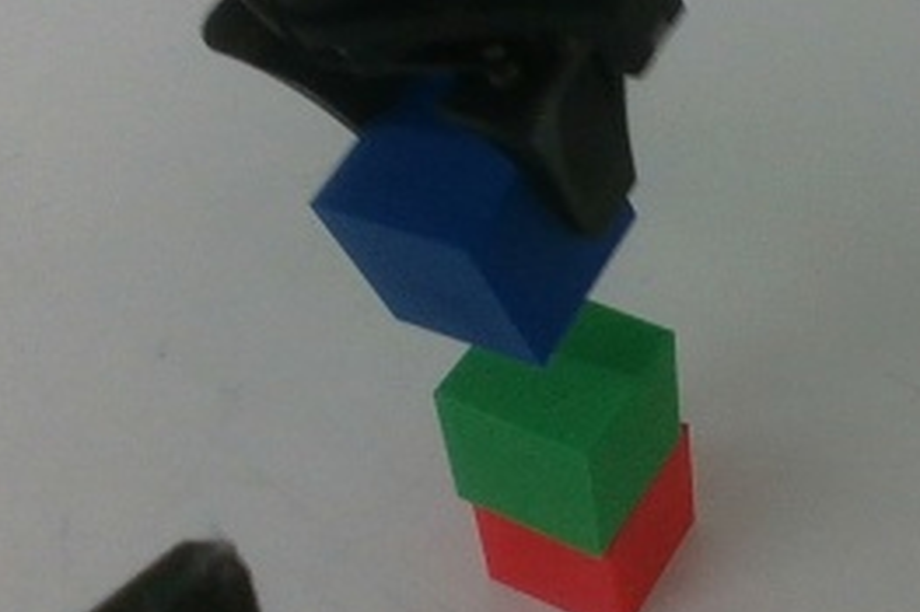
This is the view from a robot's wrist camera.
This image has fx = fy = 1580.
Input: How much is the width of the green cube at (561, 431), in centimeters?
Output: ~6.8cm.
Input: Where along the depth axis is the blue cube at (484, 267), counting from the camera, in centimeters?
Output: ~36.5cm.
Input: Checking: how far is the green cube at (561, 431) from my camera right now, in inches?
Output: ~17.2in.
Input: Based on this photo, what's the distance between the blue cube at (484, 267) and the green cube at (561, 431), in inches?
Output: ~3.4in.
